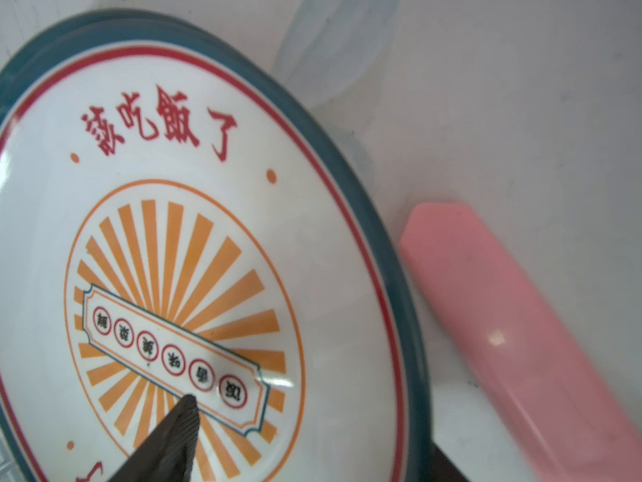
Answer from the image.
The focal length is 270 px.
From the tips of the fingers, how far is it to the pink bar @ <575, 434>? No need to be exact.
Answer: approx. 9 cm
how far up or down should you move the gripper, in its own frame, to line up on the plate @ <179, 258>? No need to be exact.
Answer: 4 cm up
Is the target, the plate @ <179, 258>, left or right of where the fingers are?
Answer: left
